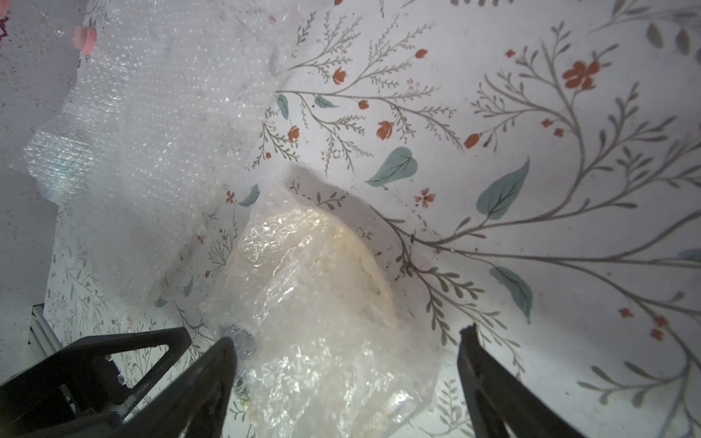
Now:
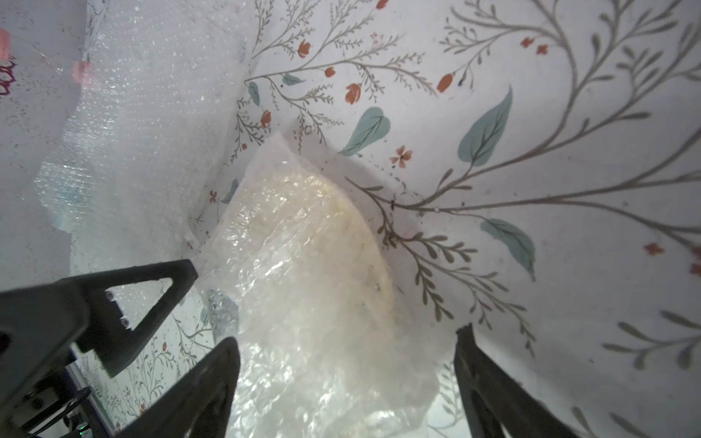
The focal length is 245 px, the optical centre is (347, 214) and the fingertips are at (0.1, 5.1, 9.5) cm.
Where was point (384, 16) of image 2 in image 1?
[421, 66]
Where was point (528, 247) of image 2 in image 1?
[528, 295]
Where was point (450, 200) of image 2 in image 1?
[465, 244]
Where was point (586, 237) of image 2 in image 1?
[575, 295]
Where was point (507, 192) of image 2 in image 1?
[515, 247]
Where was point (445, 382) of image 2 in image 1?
[444, 397]
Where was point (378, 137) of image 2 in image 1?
[405, 175]
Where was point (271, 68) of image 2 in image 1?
[303, 86]
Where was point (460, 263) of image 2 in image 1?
[468, 299]
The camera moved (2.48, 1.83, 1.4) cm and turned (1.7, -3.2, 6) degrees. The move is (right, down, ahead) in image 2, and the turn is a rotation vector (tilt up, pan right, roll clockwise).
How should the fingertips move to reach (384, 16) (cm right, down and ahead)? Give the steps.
Match in image 1: (421, 66)
Lens distortion: small
Corrected for the turn = (421, 66) rotated by (-1.7, 3.2, -6) degrees = (419, 66)
Disparity in y = 66 - 16 = 50 px
Pixels from centre = 66 - 214 = -148 px
Depth = (focal length · move down - pixels from centre · move ahead) / disparity = (245 · 1.83 - (-148) · 1.4) / 50 = (448.35 - (-207.2)) / 50 = 655.55 / 50 = 13.1 cm
Right of the camera ≈ 2.0 cm
Down from the camera ≈ -9.9 cm
From the fingertips = (right, down, depth) - fingertips = (2.0, -9.9, 13.1) - (0.1, 5.1, 9.5) = (1.9, -15.0, 3.6) cm
Between the fingers? no
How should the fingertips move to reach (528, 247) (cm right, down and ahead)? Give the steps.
Match in image 1: (528, 295)
Lens distortion: small, but non-square pixels can throw off triangulation
Depth by eye ≈ 10.0 cm
Right of the camera = (x - centre x) · depth / focal length = (528 - 347) · 10.0 / 245 = 7.4 cm
Down from the camera = (y - centre y) · depth / focal length = (247 - 214) · 10.0 / 245 = 1.3 cm
From the fingertips = (right, down, depth) - fingertips = (7.4, 1.3, 10.0) - (0.1, 5.1, 9.5) = (7.3, -3.8, 0.5) cm
Between the fingers? no
